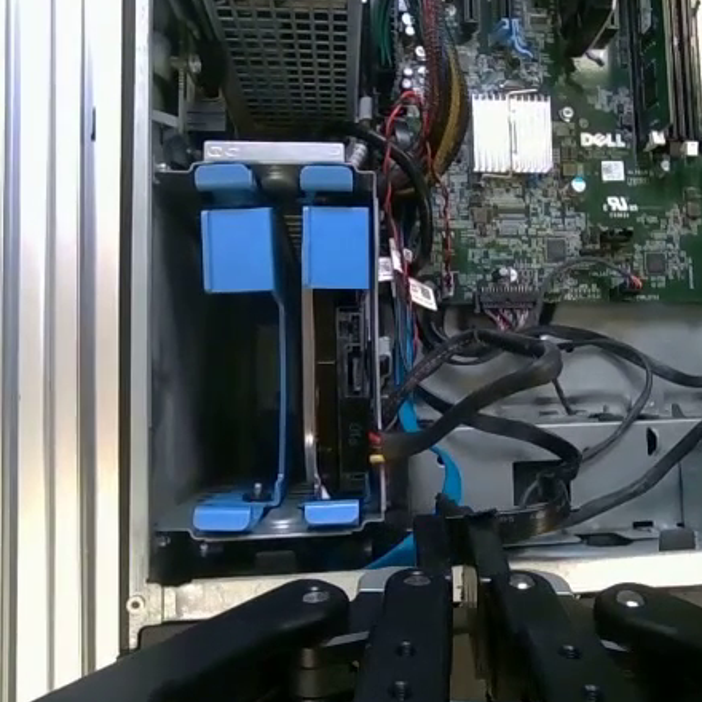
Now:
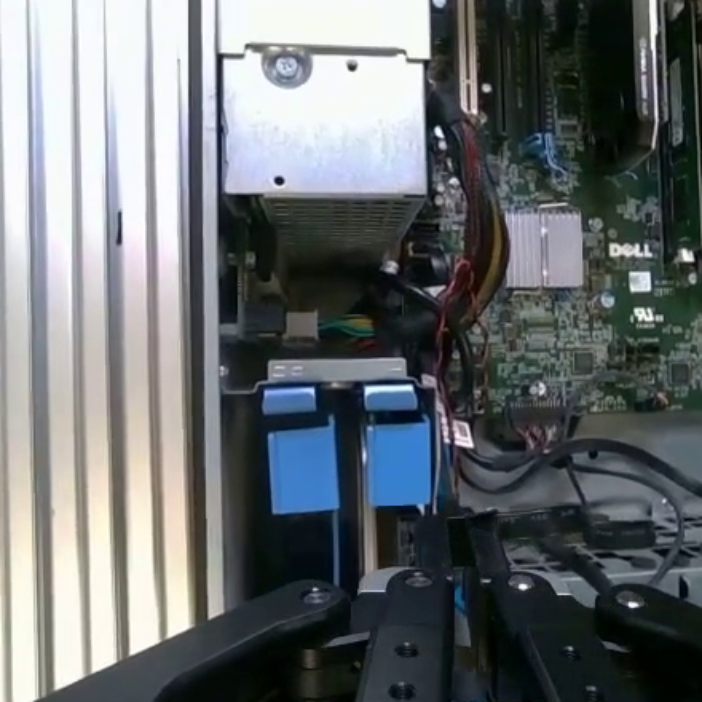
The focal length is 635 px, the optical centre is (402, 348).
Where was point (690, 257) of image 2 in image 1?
[661, 139]
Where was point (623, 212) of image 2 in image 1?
[594, 103]
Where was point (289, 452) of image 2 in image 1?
[223, 231]
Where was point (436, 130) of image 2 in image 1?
[398, 0]
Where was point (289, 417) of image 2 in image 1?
[224, 194]
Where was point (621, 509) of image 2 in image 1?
[599, 403]
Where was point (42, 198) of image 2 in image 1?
[18, 88]
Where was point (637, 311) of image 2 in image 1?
[610, 201]
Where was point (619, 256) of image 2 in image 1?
[591, 145]
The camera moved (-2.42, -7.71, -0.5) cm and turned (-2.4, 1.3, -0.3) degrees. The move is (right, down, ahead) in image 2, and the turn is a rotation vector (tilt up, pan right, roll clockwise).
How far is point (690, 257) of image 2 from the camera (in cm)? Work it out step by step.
Match in image 1: (661, 139)
Lens distortion: small
Without the rotation = (661, 139) rotated by (2.4, -1.3, 0.3) degrees = (649, 112)
Shift in y = 112 − 257 = -145 px
Pixels from centre = 112 − 348 = -236 px
Depth = (focal length × move down − pixels from centre × move ahead) / shift = (635 × (-7.71) − (-236) × (-0.5)) / (-145) = (-4895.85 − 118) / (-145) = -5013.85 / (-145) = 34.6 cm
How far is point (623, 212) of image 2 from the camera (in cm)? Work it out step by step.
Match in image 1: (594, 103)
Lens distortion: small
Without the rotation = (594, 103) rotated by (2.4, -1.3, 0.3) degrees = (583, 75)
Shift in y = 75 − 212 = -137 px
Pixels from centre = 75 − 348 = -273 px
Depth = (focal length × move down − pixels from centre × move ahead) / shift = (635 × (-7.71) − (-273) × (-0.5)) / (-137) = (-4895.85 − 136.5) / (-137) = -5032.35 / (-137) = 36.7 cm
